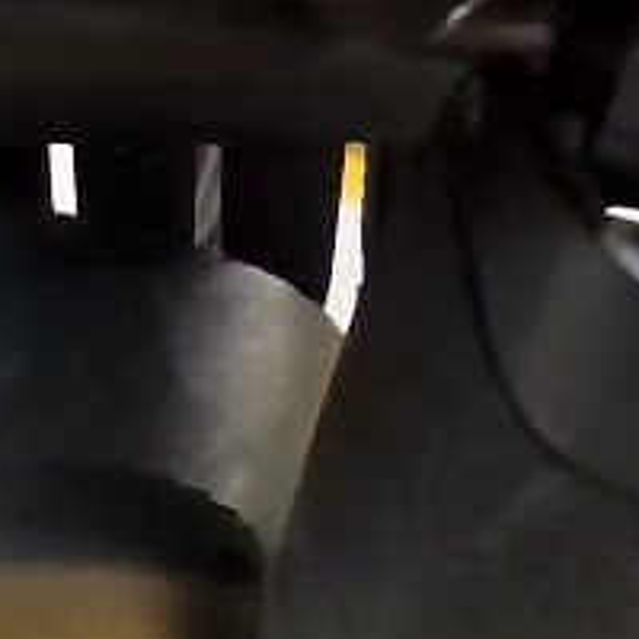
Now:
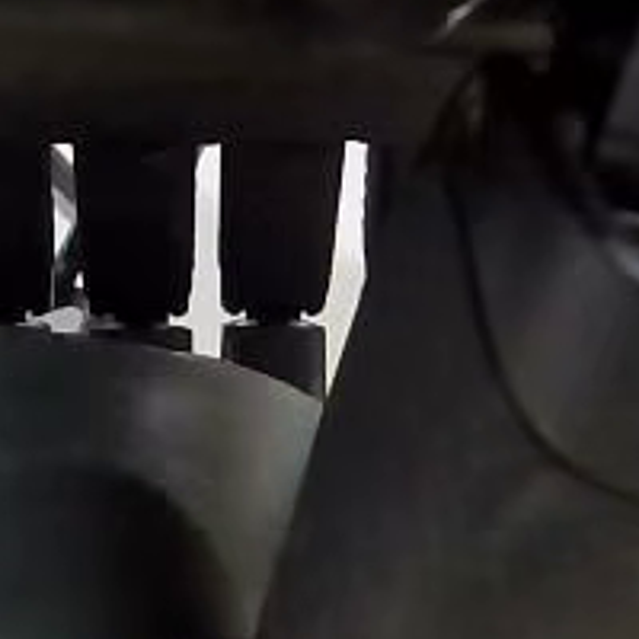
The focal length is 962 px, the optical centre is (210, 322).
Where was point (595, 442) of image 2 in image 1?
on the gripper
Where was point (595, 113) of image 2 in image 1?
on the gripper
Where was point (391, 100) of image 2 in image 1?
on the gripper
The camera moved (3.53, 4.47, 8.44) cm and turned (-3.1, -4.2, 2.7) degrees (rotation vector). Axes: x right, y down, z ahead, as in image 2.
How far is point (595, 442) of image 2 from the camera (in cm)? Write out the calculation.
Same point in image 1: it moves with the camera, so can't triangulate
Estimated depth ≈ 6.2 cm
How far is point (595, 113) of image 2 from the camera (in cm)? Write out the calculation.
Same point in image 1: it moves with the camera, so can't triangulate
Estimated depth ≈ 6.0 cm
